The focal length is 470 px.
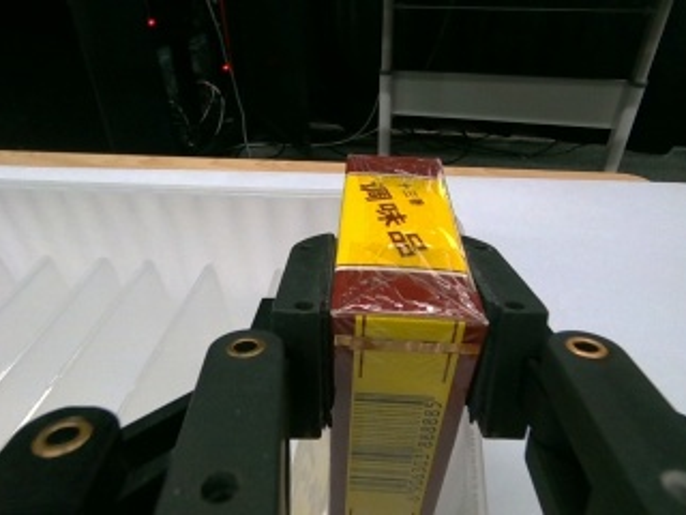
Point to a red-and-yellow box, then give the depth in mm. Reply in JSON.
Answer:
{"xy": [399, 322], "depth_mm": 75}

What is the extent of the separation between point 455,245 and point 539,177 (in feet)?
1.04

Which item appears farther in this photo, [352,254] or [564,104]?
[564,104]

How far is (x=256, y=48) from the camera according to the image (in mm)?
1697

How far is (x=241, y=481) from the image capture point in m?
0.05

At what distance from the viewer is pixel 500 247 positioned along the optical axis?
291 mm

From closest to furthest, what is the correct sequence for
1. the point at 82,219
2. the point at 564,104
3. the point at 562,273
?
the point at 82,219
the point at 562,273
the point at 564,104

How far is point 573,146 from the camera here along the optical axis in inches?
77.50

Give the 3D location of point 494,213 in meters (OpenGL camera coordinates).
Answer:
(0.105, 0.030, -0.322)

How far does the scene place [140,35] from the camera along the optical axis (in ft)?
4.47

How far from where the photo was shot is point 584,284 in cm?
26.1

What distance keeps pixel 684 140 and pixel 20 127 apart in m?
2.40

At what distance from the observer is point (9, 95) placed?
1.26m

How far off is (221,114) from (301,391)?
6.394ft

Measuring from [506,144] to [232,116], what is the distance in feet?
3.85

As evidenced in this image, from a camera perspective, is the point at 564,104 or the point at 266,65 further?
the point at 266,65

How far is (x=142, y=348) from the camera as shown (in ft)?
0.62

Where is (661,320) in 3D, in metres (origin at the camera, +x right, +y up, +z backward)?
(0.164, -0.033, -0.237)
